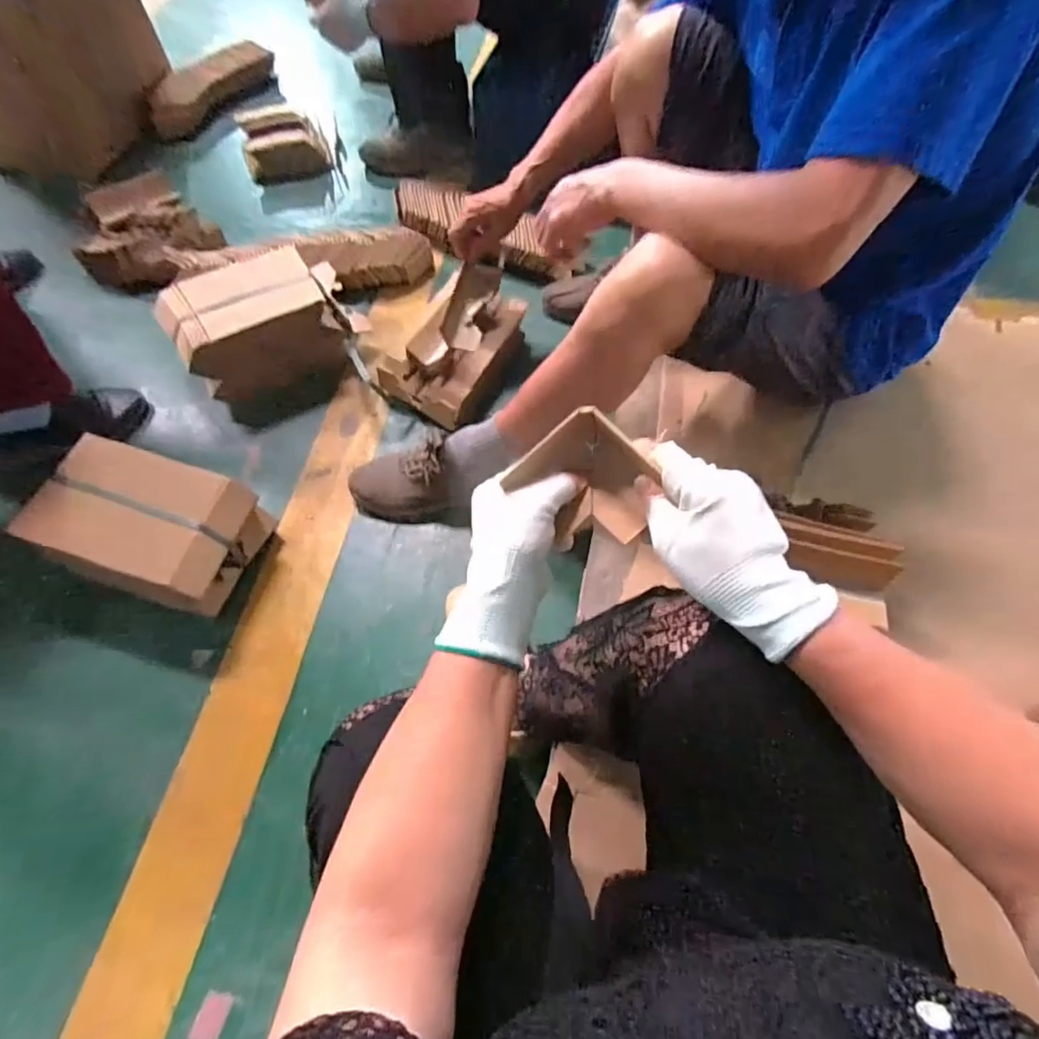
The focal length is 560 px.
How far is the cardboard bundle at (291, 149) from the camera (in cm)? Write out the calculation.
Edges: (247, 166), (333, 146)
Physical size ~ 20.6 cm
Apparent size = sqrt((333 - 247)**2 + (166 - 146)**2) = 88 px
Depth = focal length * physical size / apparent size = 560 * 20.6 / 88 = 131.1 cm
